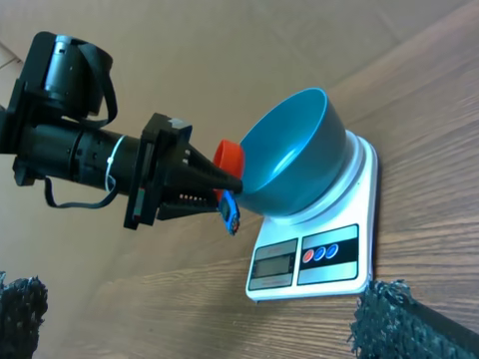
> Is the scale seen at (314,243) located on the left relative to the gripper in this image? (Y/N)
N.
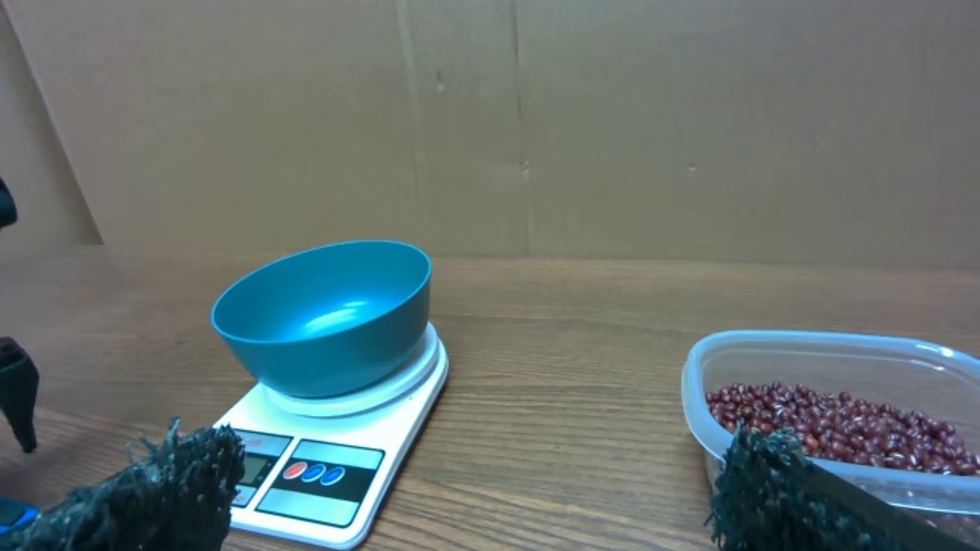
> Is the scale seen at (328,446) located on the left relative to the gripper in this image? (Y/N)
Y.
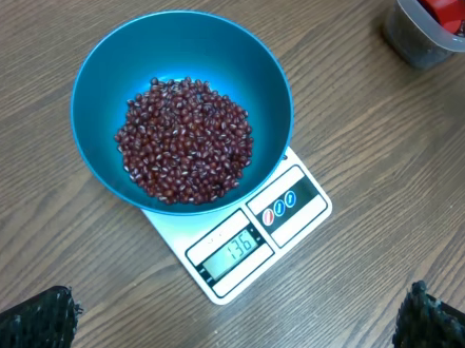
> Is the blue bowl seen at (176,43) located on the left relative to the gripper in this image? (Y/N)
Y.
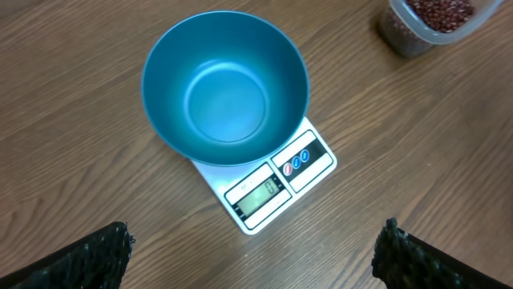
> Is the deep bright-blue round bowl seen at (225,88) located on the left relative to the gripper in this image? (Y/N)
Y.
